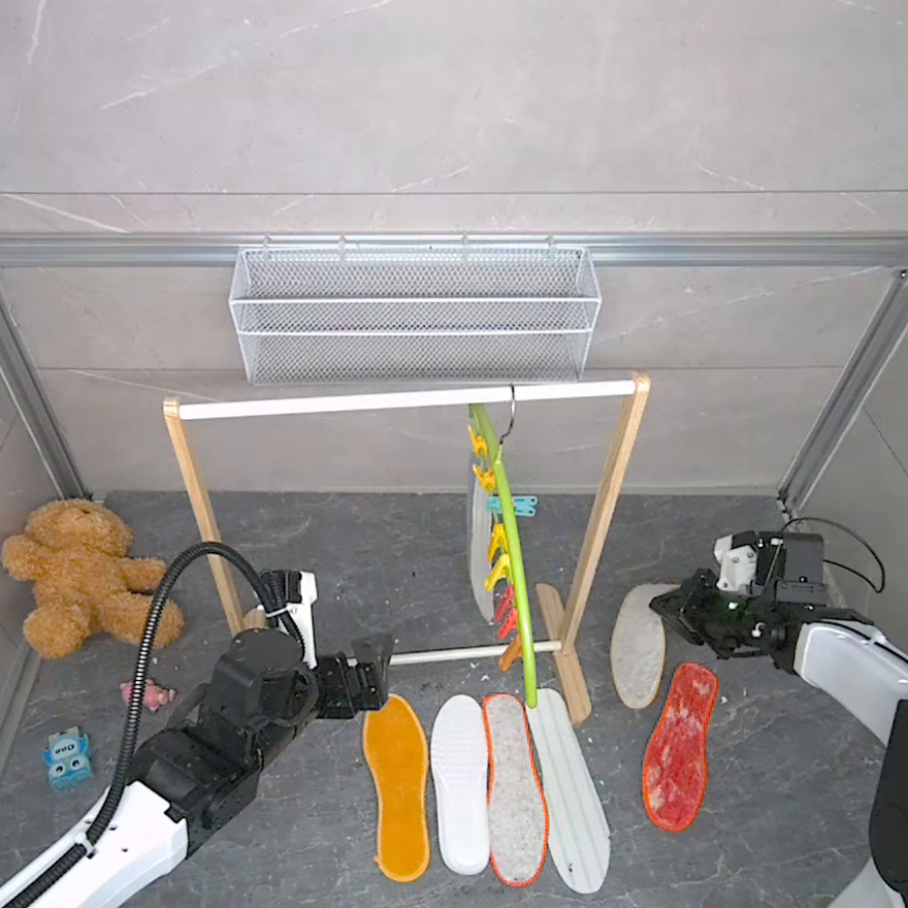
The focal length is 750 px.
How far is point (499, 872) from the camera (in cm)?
84.6
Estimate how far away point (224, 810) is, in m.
0.57
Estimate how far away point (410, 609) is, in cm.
108.6
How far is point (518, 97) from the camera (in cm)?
81.0
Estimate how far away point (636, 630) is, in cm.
95.4
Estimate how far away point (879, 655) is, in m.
0.60
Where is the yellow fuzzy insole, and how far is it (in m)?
(397, 756), 0.942 m
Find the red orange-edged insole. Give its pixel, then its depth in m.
(677, 752), 0.946 m
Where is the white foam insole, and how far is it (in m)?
(463, 791), 0.906 m
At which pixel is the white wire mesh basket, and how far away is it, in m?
(323, 328), 0.951 m
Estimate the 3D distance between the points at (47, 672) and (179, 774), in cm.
57.4
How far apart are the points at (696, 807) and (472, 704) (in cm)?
29.5
